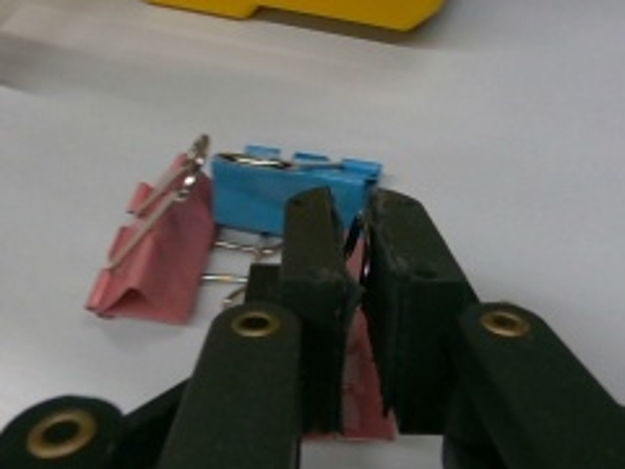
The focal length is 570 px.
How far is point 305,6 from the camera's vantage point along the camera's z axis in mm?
197

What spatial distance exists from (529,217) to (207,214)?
8.6 centimetres

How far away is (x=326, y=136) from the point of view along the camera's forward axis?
0.18m

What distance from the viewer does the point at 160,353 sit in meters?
0.14

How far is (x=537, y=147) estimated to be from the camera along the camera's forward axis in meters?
0.16

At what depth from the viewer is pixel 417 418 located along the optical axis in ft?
0.26

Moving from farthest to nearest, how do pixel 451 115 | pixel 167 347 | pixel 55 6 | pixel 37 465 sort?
pixel 55 6, pixel 451 115, pixel 167 347, pixel 37 465

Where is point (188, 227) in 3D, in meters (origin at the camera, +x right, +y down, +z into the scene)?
(-0.032, -0.002, 0.148)

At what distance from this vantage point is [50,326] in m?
0.15

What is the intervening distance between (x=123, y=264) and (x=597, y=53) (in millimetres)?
161

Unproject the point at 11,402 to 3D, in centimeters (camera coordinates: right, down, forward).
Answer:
(-7.5, 4.2, 14.1)

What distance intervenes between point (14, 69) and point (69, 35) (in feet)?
0.09

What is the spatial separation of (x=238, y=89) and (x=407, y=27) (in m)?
0.06

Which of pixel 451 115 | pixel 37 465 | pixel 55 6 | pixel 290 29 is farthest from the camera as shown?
pixel 55 6

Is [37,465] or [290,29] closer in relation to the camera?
[37,465]

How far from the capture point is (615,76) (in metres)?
0.18

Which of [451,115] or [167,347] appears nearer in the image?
[167,347]

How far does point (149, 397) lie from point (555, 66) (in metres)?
0.16

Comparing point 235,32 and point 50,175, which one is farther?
point 235,32

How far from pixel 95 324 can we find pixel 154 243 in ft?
0.10

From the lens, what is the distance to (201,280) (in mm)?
152

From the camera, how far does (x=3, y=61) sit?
0.23m

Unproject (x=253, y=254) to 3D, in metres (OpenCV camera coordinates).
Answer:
(-0.016, 0.005, 0.155)
